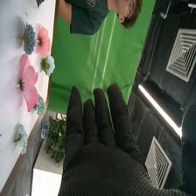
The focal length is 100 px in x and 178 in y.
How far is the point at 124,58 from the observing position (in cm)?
154.5

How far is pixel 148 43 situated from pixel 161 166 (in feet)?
6.51

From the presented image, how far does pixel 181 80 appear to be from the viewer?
6.521 feet

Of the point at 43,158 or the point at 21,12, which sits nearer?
the point at 21,12

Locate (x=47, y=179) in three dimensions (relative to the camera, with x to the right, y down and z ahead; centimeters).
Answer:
(-144.7, 129.7, 277.0)

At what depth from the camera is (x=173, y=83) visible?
2127 mm

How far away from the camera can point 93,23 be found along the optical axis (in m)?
0.83

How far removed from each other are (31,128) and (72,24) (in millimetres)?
605

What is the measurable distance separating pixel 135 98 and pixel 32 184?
126.97 inches

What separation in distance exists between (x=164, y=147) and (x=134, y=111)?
39.41 inches

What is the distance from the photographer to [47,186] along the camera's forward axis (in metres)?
2.80

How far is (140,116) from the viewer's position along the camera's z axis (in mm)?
2710

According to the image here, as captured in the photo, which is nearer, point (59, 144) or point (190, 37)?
point (190, 37)

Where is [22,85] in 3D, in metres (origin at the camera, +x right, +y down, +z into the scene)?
(-0.172, -0.015, 0.220)

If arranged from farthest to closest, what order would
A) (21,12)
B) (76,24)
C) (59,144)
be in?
(59,144) > (76,24) > (21,12)

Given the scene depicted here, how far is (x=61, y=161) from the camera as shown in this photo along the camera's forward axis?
9.849 ft

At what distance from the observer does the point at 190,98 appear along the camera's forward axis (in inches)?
71.63
